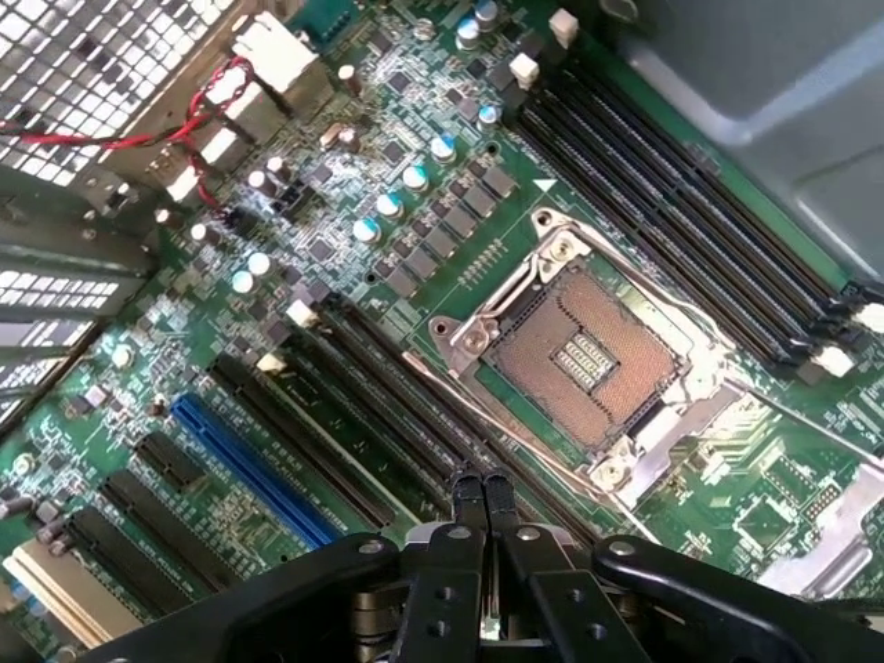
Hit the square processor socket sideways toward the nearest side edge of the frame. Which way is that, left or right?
right
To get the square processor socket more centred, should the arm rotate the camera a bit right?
yes
